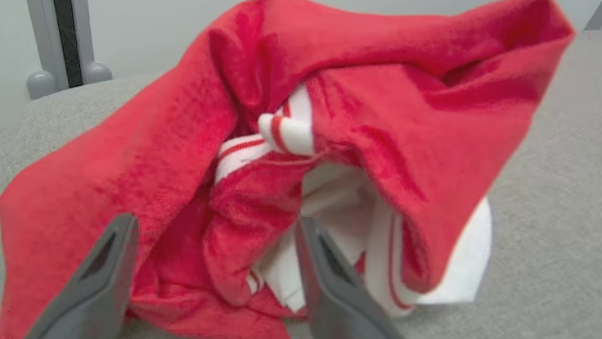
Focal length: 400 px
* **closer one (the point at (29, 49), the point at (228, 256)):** the point at (228, 256)
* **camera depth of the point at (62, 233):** 0.130 metres
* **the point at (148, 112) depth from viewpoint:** 0.141 metres
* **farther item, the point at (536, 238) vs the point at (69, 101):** the point at (69, 101)
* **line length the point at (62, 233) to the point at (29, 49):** 0.480 metres
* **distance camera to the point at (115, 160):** 0.137 metres
